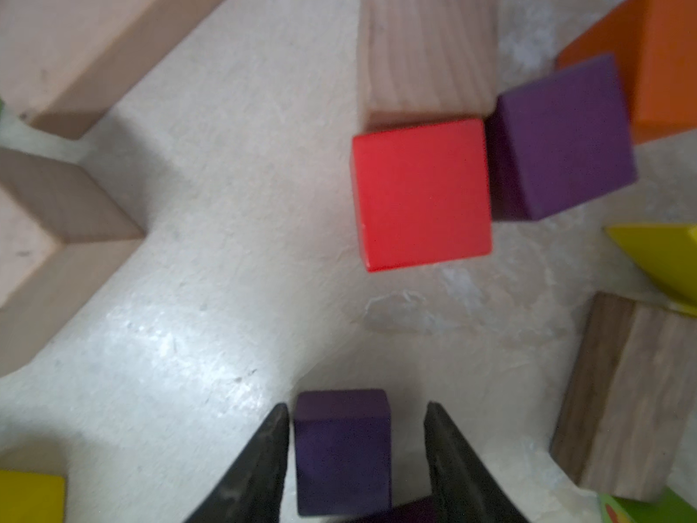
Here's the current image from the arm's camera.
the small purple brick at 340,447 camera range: 8.8 cm
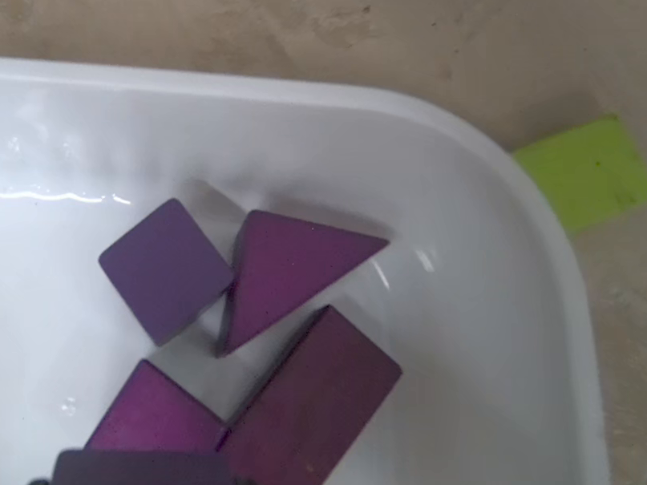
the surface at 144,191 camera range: 18.2 cm
